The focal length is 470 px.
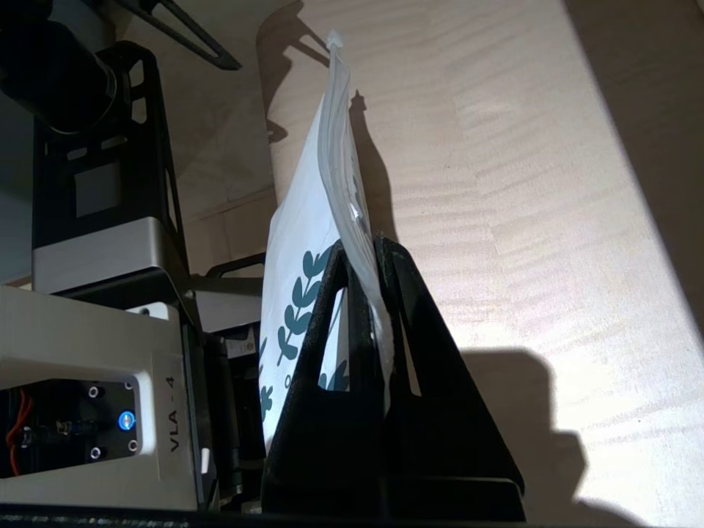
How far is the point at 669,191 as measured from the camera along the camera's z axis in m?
0.25

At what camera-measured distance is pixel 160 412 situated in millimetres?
365

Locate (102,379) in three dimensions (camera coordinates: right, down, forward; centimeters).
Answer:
(-18.9, 8.7, 34.4)

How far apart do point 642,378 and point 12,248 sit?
52.00 inches

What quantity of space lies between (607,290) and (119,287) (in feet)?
1.30

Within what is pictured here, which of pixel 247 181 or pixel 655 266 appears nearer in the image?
pixel 655 266

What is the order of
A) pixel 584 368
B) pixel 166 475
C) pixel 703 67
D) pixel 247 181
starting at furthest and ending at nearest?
pixel 247 181 → pixel 166 475 → pixel 703 67 → pixel 584 368

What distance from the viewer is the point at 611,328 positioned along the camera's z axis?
0.788 feet

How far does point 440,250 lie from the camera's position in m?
0.27

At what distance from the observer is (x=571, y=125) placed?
27.1cm

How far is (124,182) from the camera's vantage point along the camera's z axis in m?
0.47

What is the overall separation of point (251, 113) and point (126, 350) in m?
1.07

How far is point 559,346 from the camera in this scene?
243 millimetres

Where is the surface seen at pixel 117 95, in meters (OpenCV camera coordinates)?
(-0.247, -0.177, 0.481)

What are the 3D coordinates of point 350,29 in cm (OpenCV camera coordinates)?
(-0.1, -16.3, 32.6)

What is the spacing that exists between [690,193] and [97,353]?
365 millimetres

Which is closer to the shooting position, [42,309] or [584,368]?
[584,368]

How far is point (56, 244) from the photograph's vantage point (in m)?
0.45

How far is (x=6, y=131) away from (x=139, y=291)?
2.404 ft

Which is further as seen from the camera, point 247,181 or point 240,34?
point 240,34

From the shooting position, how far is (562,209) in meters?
0.26

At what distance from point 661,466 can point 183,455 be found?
331mm

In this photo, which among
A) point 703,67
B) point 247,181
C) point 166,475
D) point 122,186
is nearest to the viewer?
point 703,67
